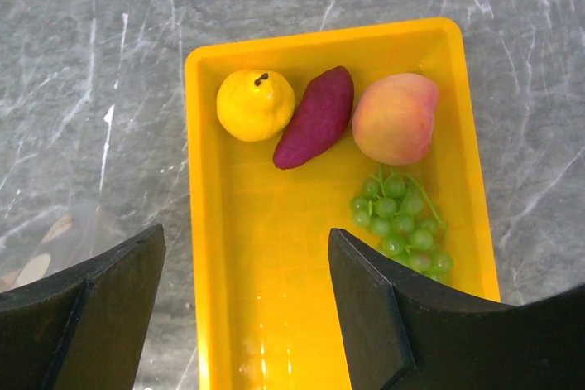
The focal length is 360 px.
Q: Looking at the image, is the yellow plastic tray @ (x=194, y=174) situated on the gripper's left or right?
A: Left
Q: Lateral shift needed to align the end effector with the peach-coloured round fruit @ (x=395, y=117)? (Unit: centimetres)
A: Right by 12 cm
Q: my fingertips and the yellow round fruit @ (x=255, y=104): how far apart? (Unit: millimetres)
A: Roughly 183 mm
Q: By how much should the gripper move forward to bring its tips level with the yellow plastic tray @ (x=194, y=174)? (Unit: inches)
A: Roughly 5 in
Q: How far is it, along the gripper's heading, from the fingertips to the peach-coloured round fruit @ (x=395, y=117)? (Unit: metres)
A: Roughly 0.15 m
